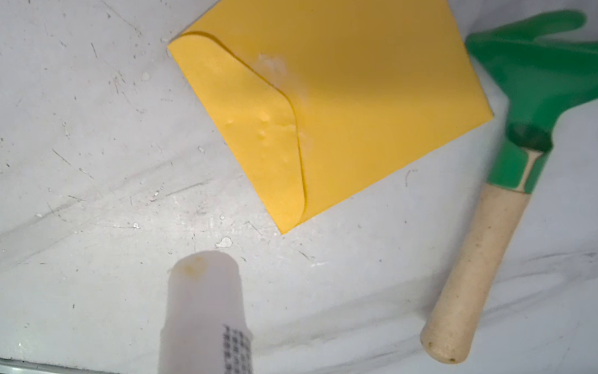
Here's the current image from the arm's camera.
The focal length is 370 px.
Query: The point at 428,318 is how far from the camera?
(A) 4.5 inches
(B) 9.3 inches
Result: (B)
Query: For the green rake located at 527,85 and the glue stick located at 204,330, whose distance to the camera is larger?
(A) the green rake
(B) the glue stick
Result: (A)
Query: distance camera the closed-flap envelope located at 337,67
(A) 16.9 inches
(B) 25.4 inches
(C) 11.2 inches
(D) 7.4 inches
Result: (D)
Query: Check: the point at 306,1 nearer than 10 inches to camera?
(A) No
(B) Yes
Result: (B)
Query: What distance is the point at 261,326 from the camera at?
(A) 9.2 inches
(B) 18.7 inches
Result: (A)
